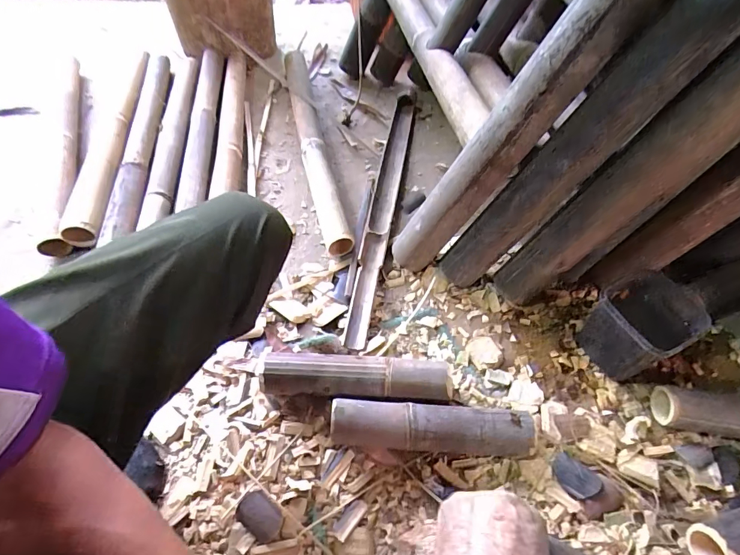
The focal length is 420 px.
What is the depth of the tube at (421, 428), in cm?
56.2
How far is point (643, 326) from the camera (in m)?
0.564
